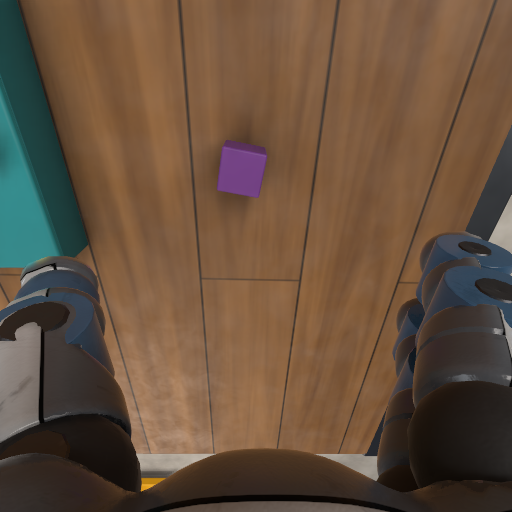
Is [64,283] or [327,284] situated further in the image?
[327,284]

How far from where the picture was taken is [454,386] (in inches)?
1.93

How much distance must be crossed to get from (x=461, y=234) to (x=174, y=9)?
9.98 inches

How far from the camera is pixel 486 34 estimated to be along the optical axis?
0.227 m

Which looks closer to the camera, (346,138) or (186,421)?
(346,138)

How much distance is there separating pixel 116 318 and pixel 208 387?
0.180 m

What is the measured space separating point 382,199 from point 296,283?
0.134 meters

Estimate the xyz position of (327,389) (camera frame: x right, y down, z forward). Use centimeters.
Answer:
(11.3, 21.1, 45.1)

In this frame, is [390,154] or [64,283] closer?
[64,283]

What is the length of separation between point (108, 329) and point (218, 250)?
0.195 metres

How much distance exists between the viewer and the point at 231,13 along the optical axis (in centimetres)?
21.8

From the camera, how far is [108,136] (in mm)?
261

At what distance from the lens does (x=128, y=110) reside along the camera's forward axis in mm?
250

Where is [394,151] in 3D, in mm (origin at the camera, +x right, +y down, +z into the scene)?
(132, -99, 271)

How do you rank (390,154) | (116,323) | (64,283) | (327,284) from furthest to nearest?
(116,323)
(327,284)
(390,154)
(64,283)

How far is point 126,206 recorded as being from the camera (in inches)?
11.60

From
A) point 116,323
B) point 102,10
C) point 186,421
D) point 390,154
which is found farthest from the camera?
point 186,421

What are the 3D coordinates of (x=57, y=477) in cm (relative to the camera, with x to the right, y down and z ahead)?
(-2.7, 3.0, 3.8)

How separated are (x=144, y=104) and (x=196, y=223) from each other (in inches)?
4.63

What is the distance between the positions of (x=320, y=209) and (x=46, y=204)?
0.255 metres

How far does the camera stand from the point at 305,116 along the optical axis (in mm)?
255

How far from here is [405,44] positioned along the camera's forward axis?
0.753ft

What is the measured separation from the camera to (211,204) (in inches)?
11.61
